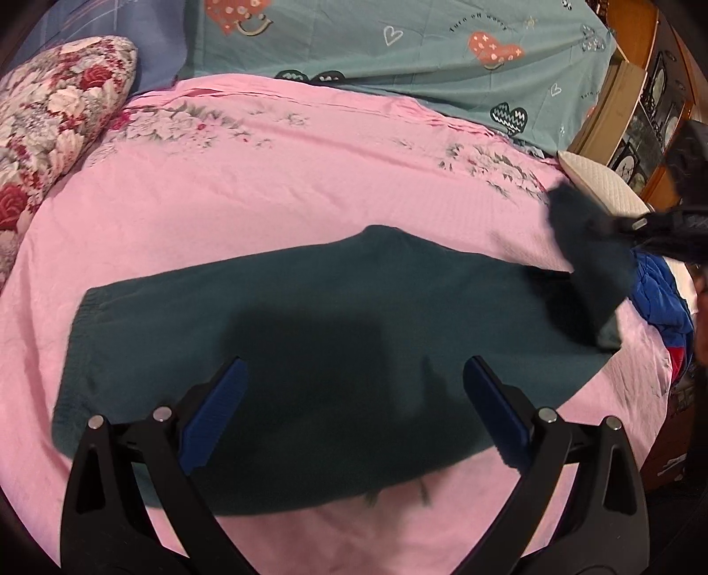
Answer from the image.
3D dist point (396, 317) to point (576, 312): 23 centimeters
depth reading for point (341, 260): 20 centimeters
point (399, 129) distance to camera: 43 centimeters
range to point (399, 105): 47 centimeters
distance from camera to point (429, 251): 22 centimeters
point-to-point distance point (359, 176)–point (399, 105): 31 centimeters
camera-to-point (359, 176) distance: 30 centimeters
